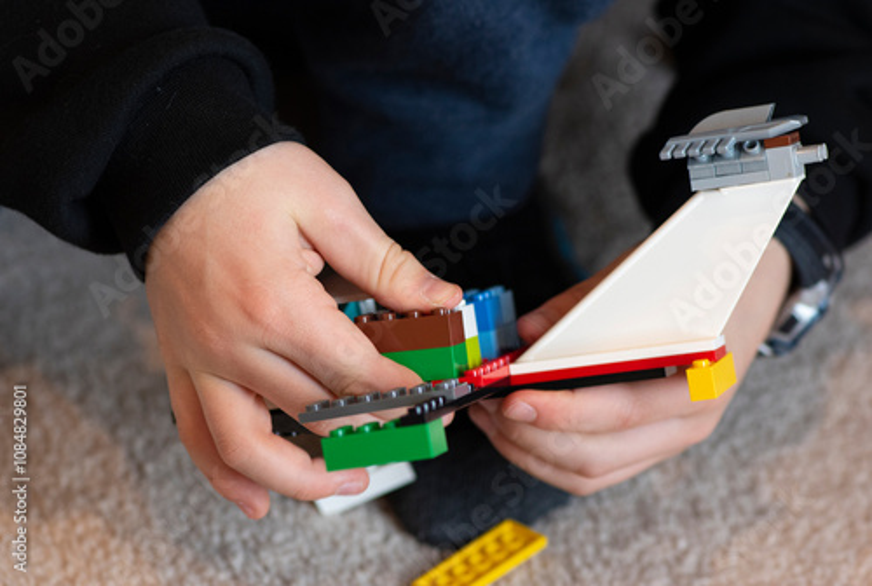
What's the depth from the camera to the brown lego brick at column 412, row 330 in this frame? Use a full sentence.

Along the camera's viewing axis, the brown lego brick at column 412, row 330 is 38.6 centimeters out.

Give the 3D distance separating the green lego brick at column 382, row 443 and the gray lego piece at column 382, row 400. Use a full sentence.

The straight-line distance between the green lego brick at column 382, row 443 and the gray lego piece at column 382, row 400 is 1.3 centimeters.

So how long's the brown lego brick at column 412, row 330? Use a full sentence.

The estimated length of the brown lego brick at column 412, row 330 is 2.8 centimeters.

